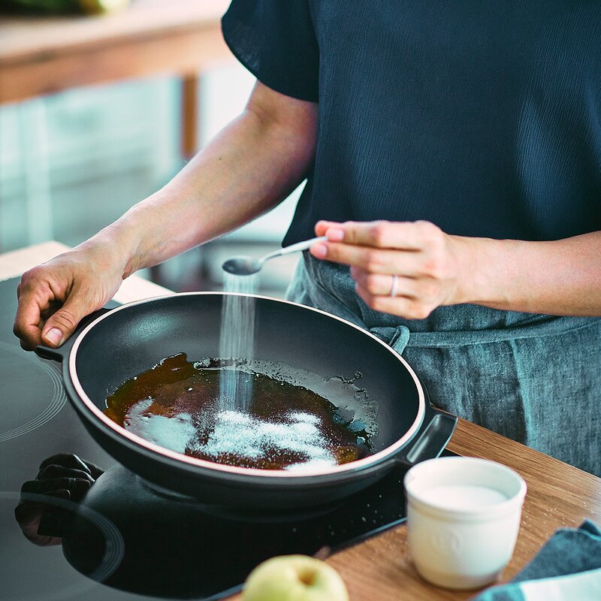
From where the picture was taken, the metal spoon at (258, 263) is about 1128 millimetres away.
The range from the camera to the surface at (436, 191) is 1167 millimetres.
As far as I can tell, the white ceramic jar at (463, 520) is 837 millimetres from the camera.
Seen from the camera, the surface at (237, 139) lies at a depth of 1283 millimetres.
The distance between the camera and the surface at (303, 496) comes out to 888 millimetres.
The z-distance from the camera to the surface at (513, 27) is 1093 millimetres.
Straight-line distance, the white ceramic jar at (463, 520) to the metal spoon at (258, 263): 371 millimetres.
